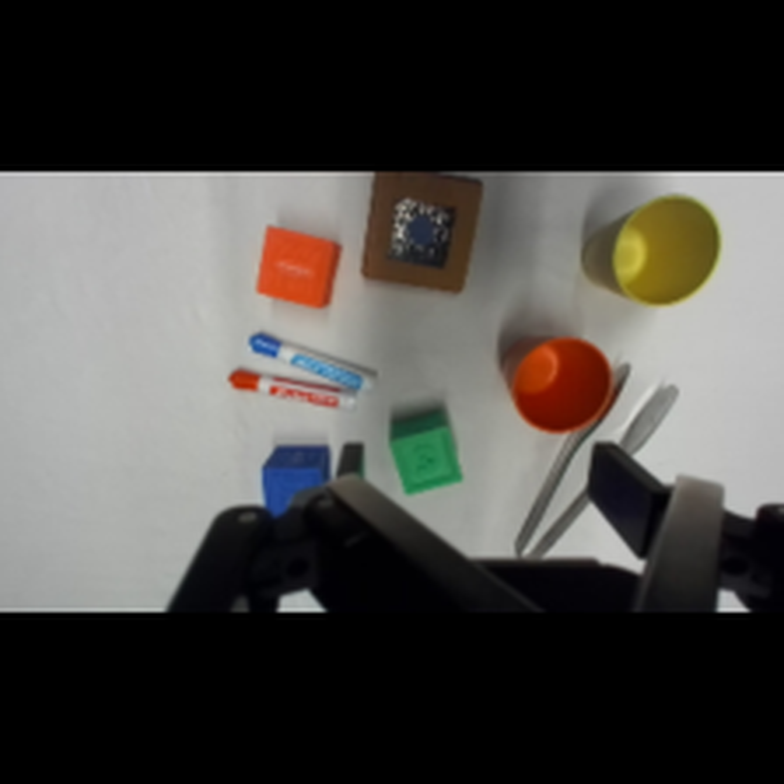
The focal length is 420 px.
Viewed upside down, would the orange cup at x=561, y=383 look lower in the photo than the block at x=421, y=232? no
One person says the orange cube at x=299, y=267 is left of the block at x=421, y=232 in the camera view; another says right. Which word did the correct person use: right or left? left
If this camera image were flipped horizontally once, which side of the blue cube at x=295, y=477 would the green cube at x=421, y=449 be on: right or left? left
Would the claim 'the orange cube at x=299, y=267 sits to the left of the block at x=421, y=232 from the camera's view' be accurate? yes
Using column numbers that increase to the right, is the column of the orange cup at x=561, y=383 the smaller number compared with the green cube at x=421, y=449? no
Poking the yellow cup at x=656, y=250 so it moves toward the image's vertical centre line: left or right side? right
